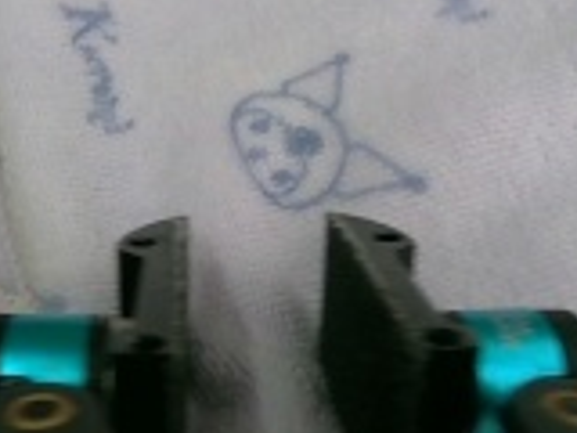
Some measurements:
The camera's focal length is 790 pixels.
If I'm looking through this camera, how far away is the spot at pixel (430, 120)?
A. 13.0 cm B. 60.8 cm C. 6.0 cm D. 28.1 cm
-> A.
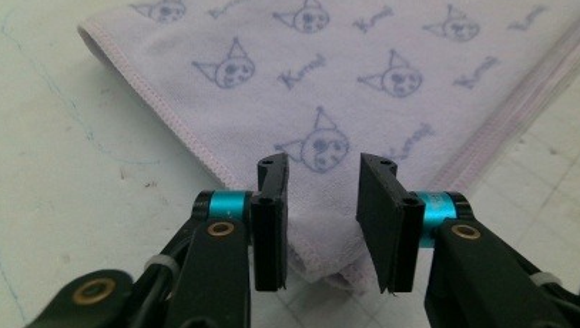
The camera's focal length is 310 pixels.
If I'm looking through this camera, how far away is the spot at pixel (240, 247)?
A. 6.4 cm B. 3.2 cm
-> A.
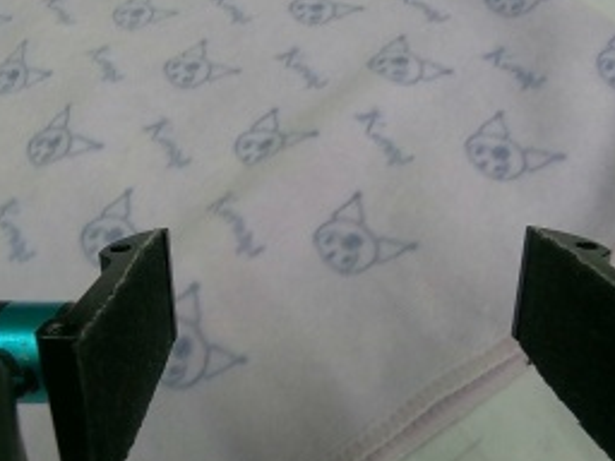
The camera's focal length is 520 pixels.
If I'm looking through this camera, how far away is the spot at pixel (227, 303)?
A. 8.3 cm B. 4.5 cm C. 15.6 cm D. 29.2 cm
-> C.
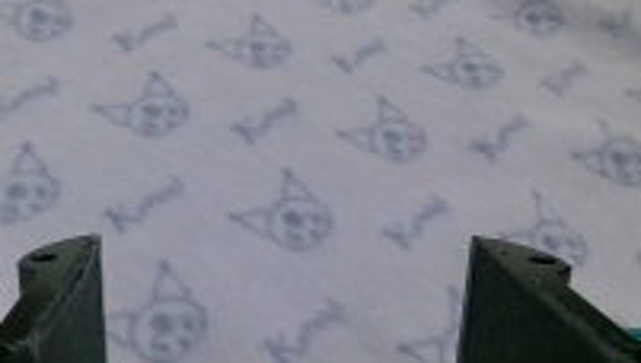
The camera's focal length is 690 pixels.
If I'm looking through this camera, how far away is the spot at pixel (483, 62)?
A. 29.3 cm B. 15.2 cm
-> A.
